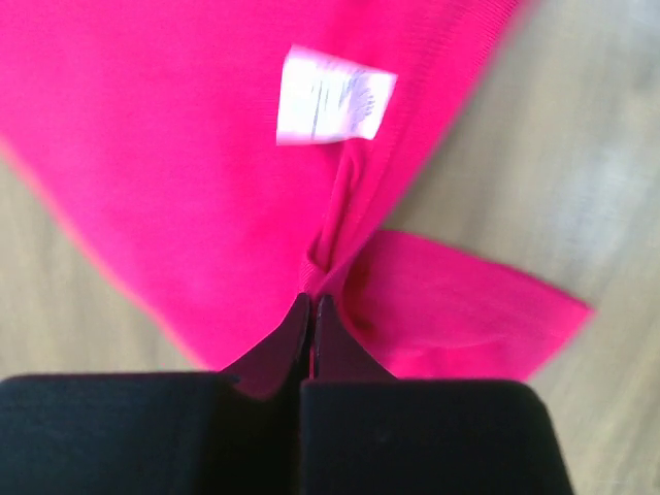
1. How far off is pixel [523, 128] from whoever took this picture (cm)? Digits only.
15
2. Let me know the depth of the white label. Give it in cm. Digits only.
16
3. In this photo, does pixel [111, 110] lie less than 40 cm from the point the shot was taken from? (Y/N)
Y.
